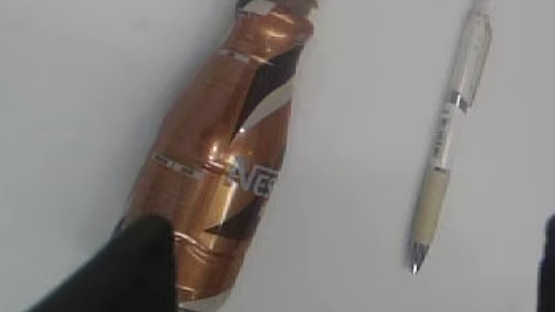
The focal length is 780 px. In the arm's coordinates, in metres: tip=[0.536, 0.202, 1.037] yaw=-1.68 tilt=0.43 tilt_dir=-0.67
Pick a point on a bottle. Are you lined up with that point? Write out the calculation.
Bottle: at (210, 171)
Spot straight below the gripper: (229, 137)
Error right in the picture ~ -0.008 m
Error up in the picture ~ -0.014 m
Picture right, in the arm's axes = (cos(yaw), sin(yaw)) = (cos(-1.68), sin(-1.68)) = (-0.109, -0.994)
Picture up, in the arm's axes = (-sin(yaw), cos(yaw)) = (0.994, -0.109)
Move = error right * picture right + error up * picture up = -0.008 * (-0.109, -0.994) + (-0.014) * (0.994, -0.109) = (-0.013, 0.009) m
New position = tip + move = (0.536, 0.202) + (-0.013, 0.009) = (0.523, 0.211) m
Distance to move = sqrt((-0.013)**2 + 0.009**2) = 0.016 m
Lined up (within 0.02 m)? 0.016 < 0.02, so yes
